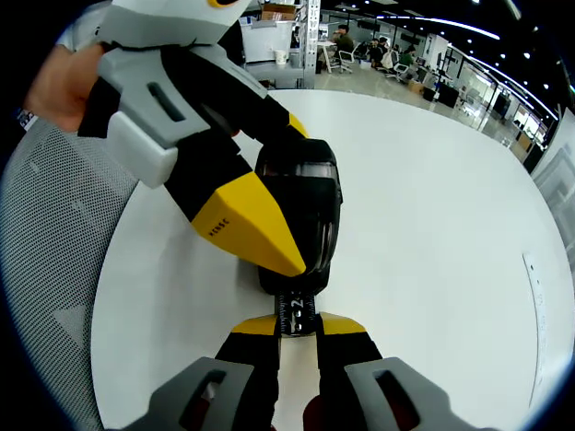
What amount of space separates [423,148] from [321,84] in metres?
3.483

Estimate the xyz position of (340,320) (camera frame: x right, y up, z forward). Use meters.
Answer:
(0.027, -0.054, 0.089)

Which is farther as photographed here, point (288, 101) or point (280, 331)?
point (288, 101)

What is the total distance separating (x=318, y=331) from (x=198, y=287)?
97 mm

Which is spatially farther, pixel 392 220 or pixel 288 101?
pixel 288 101

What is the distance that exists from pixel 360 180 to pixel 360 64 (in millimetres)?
5915

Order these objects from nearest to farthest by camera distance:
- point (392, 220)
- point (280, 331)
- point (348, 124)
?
point (280, 331)
point (392, 220)
point (348, 124)

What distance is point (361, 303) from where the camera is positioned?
125mm

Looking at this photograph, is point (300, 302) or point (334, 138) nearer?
point (300, 302)

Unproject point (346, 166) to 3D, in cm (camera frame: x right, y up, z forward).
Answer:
(6.6, 5.7, 21.2)

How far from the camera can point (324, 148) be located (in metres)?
0.095

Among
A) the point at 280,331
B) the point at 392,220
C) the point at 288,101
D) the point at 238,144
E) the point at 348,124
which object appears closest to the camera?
the point at 280,331

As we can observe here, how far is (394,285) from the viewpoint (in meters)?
0.131

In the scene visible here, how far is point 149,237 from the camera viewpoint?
161 millimetres

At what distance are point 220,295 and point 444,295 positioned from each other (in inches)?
7.40

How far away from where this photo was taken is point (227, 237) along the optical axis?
0.067m

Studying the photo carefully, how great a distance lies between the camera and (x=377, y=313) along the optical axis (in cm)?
11.9

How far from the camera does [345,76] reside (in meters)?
3.318

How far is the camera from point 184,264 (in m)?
0.145

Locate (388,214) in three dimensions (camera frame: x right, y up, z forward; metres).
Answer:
(0.097, 0.002, 0.172)

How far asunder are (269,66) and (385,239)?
1.039 meters

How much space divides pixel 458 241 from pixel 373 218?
0.355ft

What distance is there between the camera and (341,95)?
363mm
